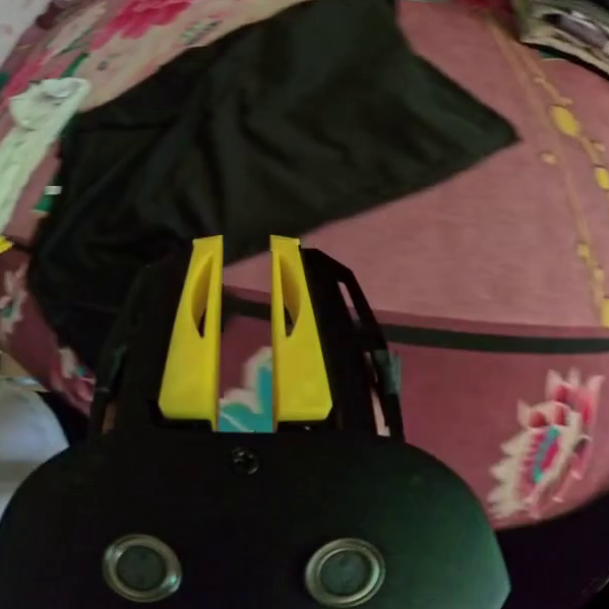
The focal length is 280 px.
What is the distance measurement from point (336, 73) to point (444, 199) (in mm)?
267

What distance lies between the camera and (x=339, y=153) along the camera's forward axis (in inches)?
13.44

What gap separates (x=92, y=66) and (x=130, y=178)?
64.6cm

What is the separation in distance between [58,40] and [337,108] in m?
1.718

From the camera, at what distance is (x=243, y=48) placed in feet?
1.265

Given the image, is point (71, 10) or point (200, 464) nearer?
point (200, 464)

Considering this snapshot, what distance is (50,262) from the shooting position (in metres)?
0.381

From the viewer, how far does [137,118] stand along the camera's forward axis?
40.4 cm

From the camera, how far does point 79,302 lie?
1.202 ft

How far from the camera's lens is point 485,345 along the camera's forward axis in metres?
0.293

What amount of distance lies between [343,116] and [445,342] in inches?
12.66

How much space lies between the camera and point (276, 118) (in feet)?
1.186

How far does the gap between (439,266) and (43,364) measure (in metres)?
0.625

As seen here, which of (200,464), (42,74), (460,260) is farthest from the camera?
(42,74)

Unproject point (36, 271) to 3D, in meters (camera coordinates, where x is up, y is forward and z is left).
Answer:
(0.034, 0.383, 0.508)

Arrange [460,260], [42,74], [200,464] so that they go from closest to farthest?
[200,464] → [460,260] → [42,74]

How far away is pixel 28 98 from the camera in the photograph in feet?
1.346

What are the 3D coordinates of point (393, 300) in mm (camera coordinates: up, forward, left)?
(2, 307, -97)

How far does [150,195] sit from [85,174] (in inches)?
8.10

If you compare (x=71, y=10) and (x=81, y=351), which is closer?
(x=81, y=351)

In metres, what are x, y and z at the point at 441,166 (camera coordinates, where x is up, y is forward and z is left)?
(0.164, 0.320, -0.185)

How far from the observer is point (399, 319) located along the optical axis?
0.305 metres
